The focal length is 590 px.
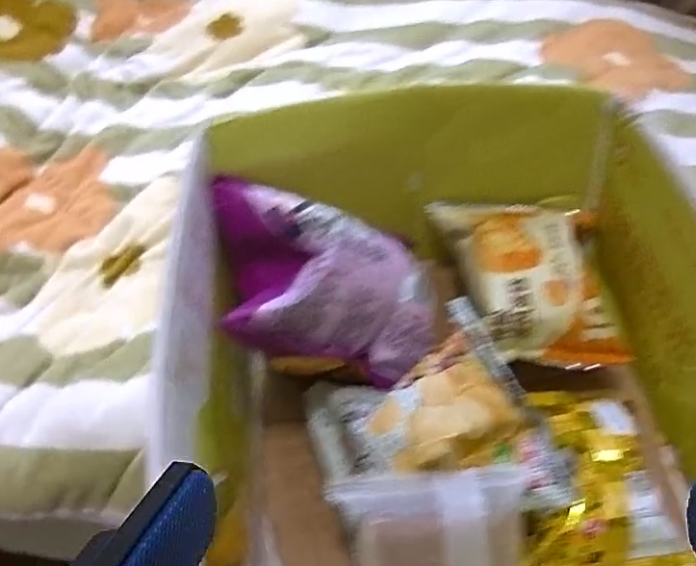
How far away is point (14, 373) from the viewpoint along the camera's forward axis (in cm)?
52.5

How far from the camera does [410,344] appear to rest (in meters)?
0.271

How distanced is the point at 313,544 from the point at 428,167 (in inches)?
8.36

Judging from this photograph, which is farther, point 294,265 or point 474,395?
point 294,265

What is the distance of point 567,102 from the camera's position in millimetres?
308

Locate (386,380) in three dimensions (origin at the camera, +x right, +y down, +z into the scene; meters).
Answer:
(0.018, 0.045, 0.273)

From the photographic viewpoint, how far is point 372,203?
336 millimetres

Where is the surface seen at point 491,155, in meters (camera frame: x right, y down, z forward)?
(0.081, -0.075, 0.330)

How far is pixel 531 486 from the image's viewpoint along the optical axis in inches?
8.66

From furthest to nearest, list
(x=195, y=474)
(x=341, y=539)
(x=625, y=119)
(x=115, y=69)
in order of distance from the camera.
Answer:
(x=115, y=69) > (x=625, y=119) > (x=341, y=539) > (x=195, y=474)

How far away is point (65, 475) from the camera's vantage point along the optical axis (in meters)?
0.468

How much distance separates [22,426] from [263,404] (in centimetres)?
32.5

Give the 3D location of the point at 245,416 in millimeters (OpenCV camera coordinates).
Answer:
(-51, 64, 282)

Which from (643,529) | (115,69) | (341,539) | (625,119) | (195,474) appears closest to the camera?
(195,474)

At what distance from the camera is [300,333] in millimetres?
251

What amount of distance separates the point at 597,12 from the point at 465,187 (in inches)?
34.69

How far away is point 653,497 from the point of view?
0.736ft

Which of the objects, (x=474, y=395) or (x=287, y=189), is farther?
(x=287, y=189)

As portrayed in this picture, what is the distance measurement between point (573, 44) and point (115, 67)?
0.769 meters

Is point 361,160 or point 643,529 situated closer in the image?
point 643,529

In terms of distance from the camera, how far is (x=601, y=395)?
0.990 ft

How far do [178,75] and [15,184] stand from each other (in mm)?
310

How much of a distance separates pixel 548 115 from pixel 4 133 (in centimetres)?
73.7
